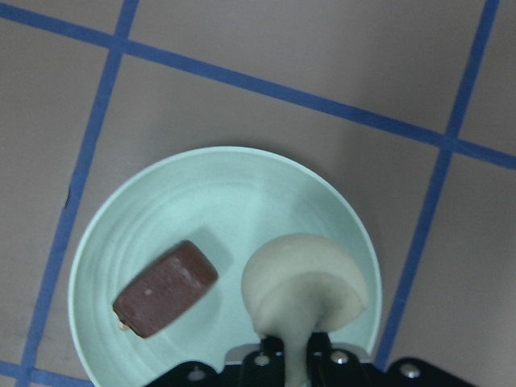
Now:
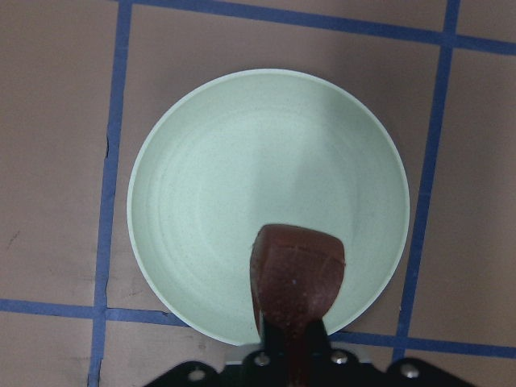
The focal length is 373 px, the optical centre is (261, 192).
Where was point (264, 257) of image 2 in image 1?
moved
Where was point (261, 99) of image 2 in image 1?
[240, 174]
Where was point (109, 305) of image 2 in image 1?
[37, 366]
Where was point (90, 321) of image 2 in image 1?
[13, 380]
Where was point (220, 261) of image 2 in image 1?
[167, 340]
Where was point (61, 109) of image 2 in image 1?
[27, 148]
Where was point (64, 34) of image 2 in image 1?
[45, 71]
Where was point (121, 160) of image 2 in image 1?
[80, 212]
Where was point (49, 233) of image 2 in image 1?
out of view
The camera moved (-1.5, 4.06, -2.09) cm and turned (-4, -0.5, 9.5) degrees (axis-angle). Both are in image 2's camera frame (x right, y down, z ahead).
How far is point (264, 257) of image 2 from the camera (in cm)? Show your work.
In image 1: it moved, so can't triangulate
Estimated depth ≈ 13.5 cm
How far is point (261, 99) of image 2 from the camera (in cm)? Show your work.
In image 1: (240, 174)
Lens distortion: small
Corrected for the turn = (240, 174) rotated by (4, 0.5, -9.5) degrees = (238, 151)
Disparity in y = 151 − 99 = 52 px
Pixels from centre = 151 − 192 = -41 px
Depth = (focal length × move down − pixels from centre × move ahead) ÷ disparity = (373 × 4.06 − (-41) × (-2.09)) ÷ 52 = (1514.38 − 85.69) ÷ 52 = 1428.69 ÷ 52 = 27.5 cm
